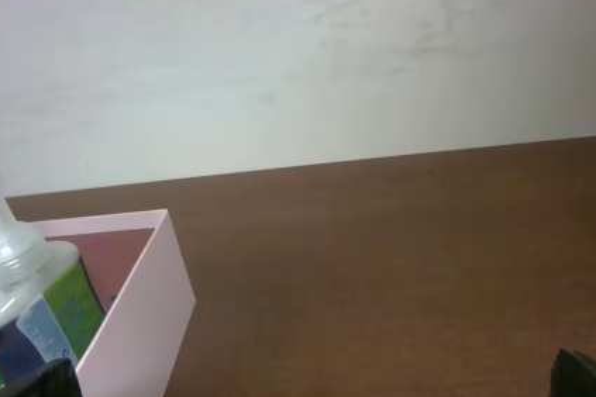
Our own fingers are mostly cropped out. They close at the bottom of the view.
Advance the TCP 7 cm along its approach direction: would it remain short of the bottle at pixel (28, 313)? True or false? Answer: true
On which side, left or right, of the fingers is the bottle at pixel (28, 313)? Answer: To center on the bottle at pixel (28, 313), the arm must translate left.
